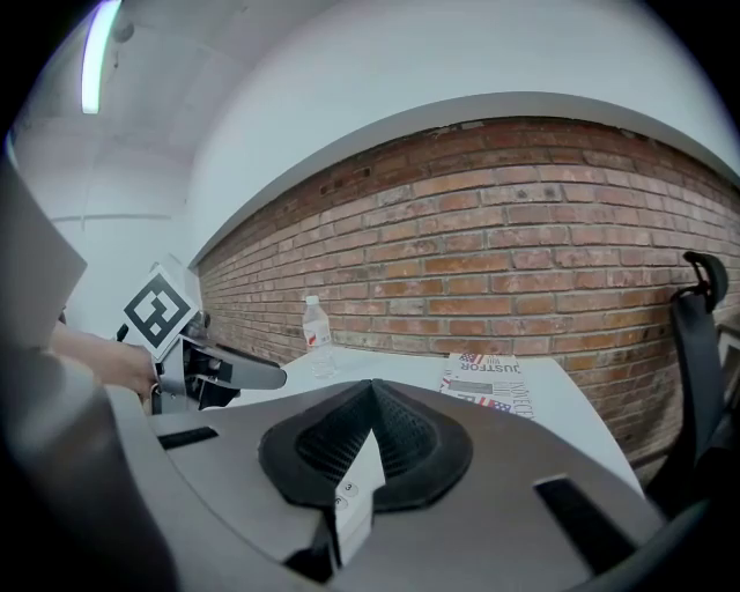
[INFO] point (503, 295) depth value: 402 millimetres
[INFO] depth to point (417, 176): 460 millimetres
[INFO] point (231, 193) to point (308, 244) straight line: 592 millimetres
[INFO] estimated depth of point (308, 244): 690 millimetres
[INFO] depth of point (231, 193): 712 millimetres
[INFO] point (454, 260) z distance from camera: 452 millimetres
